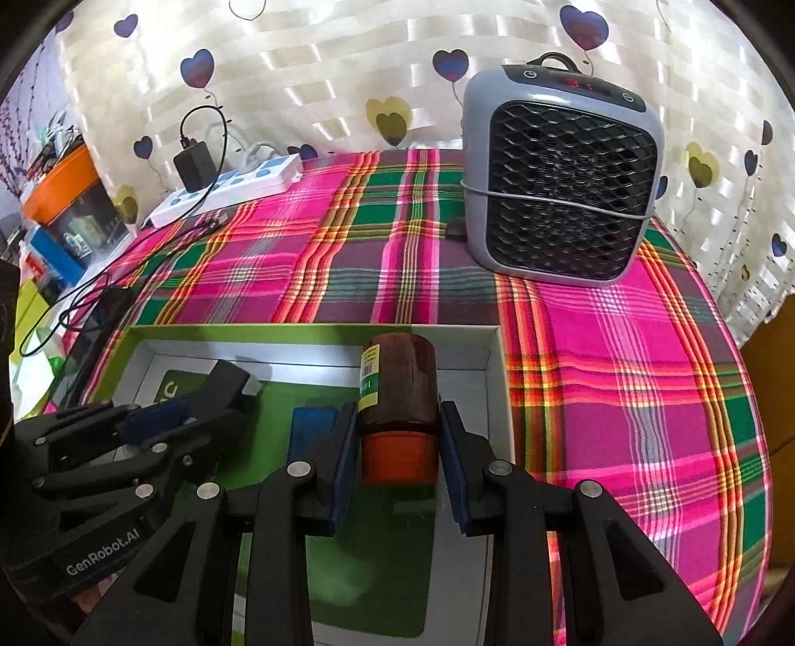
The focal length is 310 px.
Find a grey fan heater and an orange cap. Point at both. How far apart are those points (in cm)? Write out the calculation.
Grey fan heater: at (564, 149), depth ≈ 11.0 cm
Orange cap: at (396, 458), depth ≈ 9.6 cm
Gap in the image plane ≈ 15.2 cm
Depth gap = 11.0 − 9.6 = 1.4 cm
Straight-line distance = √(gap in the image plane² + depth gap²) = √(15.2² + 1.4²) = 15.3 cm
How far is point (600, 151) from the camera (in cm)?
10.3
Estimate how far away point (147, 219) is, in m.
0.37
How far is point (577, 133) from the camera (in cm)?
10.1
